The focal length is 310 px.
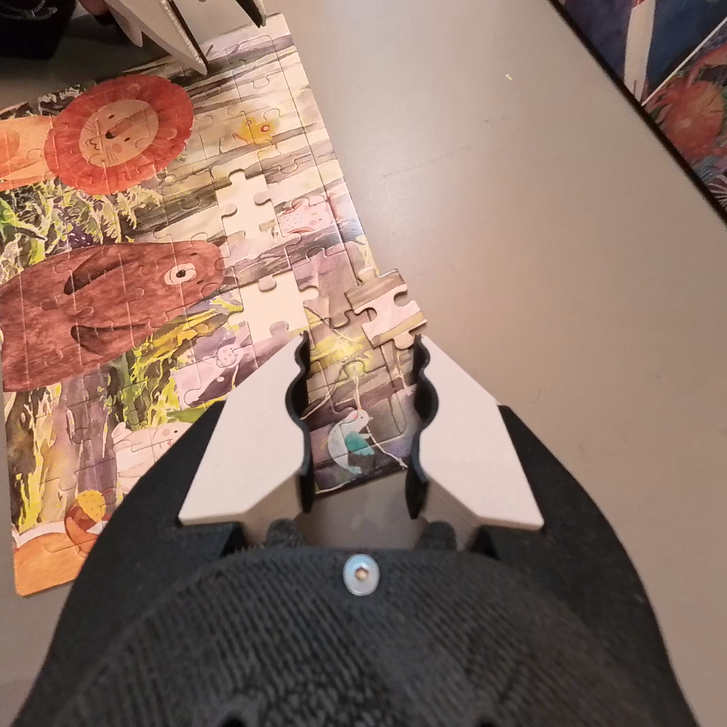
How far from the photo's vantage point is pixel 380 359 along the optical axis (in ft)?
0.508

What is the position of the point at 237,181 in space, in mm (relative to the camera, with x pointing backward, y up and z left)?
(-183, 109, 76)

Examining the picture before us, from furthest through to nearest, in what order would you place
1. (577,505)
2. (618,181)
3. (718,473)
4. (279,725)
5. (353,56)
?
(353,56), (618,181), (718,473), (577,505), (279,725)

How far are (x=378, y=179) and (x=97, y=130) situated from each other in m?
0.190

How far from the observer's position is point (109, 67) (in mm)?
210

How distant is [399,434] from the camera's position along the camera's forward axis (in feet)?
0.481

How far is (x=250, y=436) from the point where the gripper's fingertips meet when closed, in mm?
85

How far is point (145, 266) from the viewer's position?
0.176 metres

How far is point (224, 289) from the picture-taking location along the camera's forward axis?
169mm

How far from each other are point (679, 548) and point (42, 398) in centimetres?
31.4

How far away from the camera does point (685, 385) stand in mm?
141

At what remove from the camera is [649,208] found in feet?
0.522

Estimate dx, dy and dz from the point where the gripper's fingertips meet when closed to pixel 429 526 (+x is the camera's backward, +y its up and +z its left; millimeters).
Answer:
(93, -46, -13)

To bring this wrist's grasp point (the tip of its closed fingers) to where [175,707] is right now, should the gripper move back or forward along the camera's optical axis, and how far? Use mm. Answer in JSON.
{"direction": "back", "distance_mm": 115}

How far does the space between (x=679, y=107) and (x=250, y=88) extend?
242 millimetres

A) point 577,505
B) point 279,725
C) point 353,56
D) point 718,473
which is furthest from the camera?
point 353,56

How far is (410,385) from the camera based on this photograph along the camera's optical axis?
0.151 m

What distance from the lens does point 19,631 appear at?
0.142m

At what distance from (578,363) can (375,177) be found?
0.148m

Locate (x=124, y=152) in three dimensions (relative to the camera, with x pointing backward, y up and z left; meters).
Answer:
(-0.194, 0.134, 0.152)

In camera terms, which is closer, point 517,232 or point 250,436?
point 250,436

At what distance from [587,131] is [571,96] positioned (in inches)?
1.00

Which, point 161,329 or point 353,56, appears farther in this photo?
point 353,56

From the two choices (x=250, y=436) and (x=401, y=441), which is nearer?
(x=250, y=436)

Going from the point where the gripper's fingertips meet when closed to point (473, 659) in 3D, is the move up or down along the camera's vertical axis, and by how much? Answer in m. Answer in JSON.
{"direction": "down", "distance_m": 0.055}

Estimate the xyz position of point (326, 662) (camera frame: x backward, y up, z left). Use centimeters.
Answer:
(-4.1, -4.0, 0.5)

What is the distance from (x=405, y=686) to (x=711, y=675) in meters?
0.172
